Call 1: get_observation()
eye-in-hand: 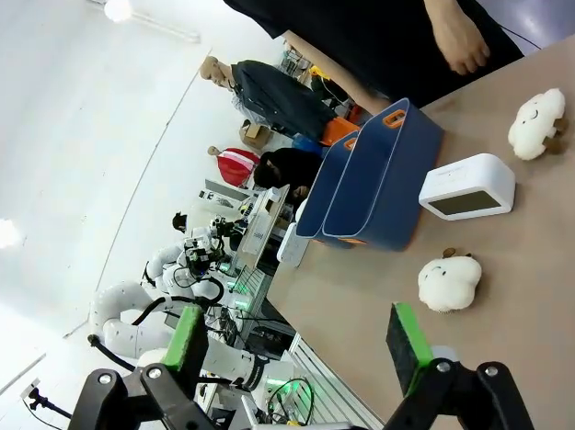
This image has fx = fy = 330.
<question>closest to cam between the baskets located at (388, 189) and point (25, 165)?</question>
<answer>baskets located at (388, 189)</answer>
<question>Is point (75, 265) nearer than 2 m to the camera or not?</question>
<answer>No</answer>
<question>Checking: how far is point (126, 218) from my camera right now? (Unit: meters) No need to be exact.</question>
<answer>3.6</answer>
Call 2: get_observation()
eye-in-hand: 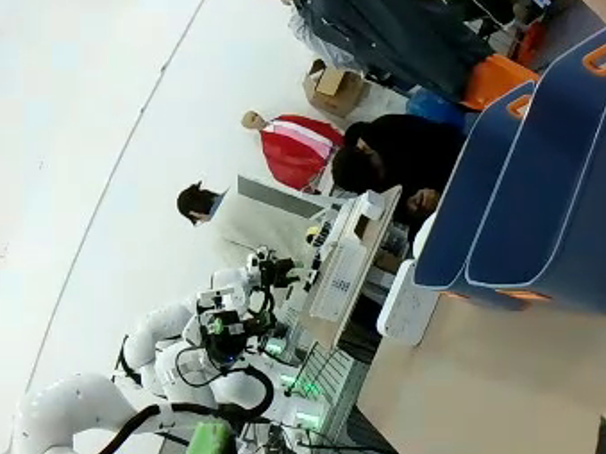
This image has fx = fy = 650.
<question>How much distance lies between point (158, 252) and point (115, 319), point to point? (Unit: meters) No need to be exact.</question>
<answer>0.5</answer>
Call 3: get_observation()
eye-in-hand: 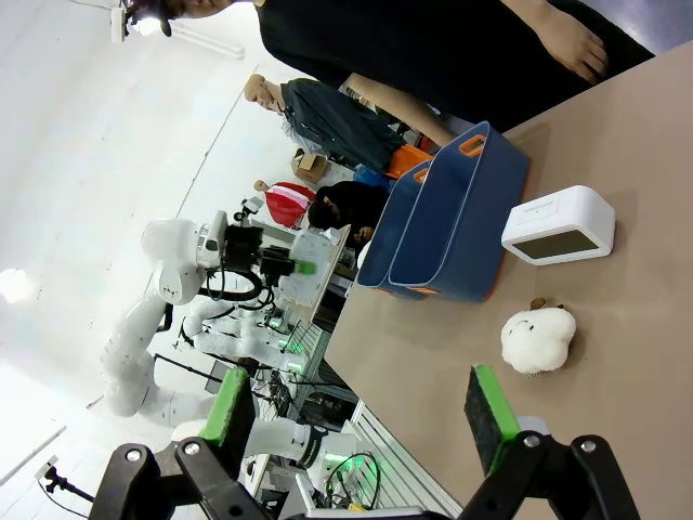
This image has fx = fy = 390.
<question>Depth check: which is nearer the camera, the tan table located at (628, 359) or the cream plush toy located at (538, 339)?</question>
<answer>tan table</answer>
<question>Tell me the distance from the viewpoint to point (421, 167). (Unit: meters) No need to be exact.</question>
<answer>0.8</answer>
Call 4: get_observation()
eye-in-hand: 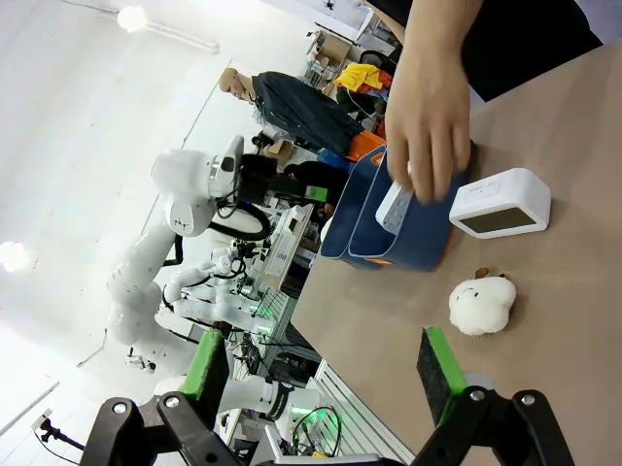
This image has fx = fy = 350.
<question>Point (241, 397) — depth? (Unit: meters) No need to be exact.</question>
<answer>1.0</answer>
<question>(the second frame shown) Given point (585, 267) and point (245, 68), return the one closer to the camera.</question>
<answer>point (585, 267)</answer>
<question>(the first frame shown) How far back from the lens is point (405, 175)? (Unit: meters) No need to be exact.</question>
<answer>0.5</answer>
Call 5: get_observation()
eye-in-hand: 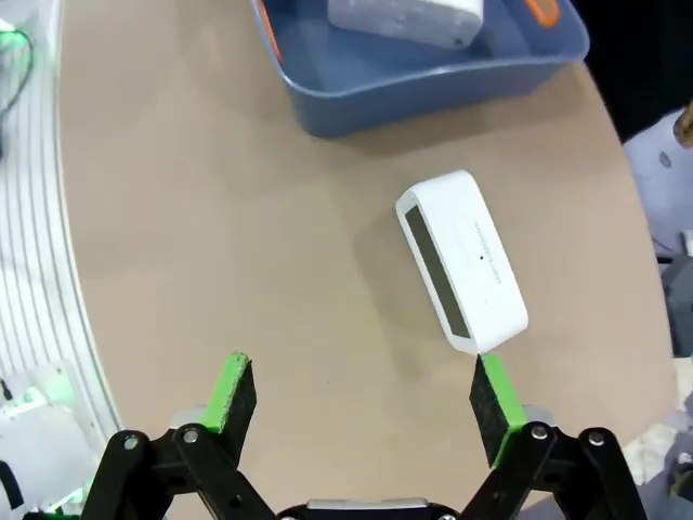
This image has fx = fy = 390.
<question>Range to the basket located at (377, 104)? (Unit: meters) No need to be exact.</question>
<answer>0.3</answer>
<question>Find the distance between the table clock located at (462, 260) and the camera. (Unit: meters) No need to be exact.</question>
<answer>0.3</answer>
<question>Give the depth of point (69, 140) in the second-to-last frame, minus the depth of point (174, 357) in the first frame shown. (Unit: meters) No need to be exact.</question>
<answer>3.1</answer>
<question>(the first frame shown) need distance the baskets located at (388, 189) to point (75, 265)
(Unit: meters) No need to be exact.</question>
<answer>4.0</answer>
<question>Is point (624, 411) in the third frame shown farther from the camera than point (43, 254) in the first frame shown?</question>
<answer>No</answer>
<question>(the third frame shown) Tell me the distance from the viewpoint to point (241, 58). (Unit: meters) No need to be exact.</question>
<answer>3.6</answer>
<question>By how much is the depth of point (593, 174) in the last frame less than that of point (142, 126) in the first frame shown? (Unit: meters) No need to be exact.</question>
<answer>3.2</answer>
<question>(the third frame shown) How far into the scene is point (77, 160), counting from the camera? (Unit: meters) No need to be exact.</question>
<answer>3.2</answer>
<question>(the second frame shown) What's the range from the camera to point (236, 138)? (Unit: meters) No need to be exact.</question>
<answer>3.9</answer>
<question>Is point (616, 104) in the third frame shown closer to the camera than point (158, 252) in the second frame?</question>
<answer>Yes</answer>
